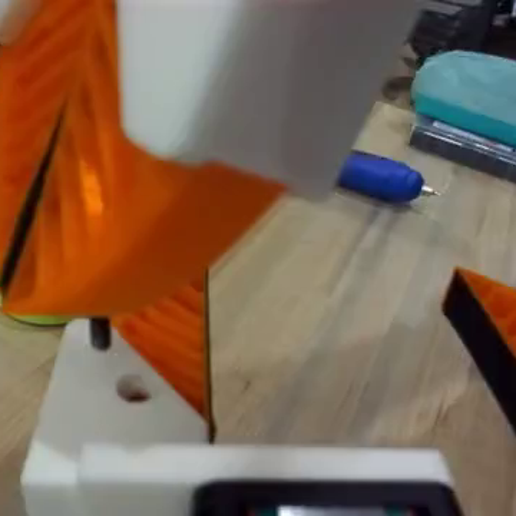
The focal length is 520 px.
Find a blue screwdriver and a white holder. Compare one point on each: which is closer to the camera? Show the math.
Blue screwdriver: pixel (379, 175), depth ≈ 59.6 cm
White holder: pixel (122, 422), depth ≈ 11.0 cm
Comparison: 11.0 < 59.6
Answer: white holder
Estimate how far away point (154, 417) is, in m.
0.111
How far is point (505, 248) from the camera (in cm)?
57.8
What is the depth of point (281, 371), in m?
0.379
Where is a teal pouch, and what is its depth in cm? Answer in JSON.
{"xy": [503, 93], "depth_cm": 72.9}
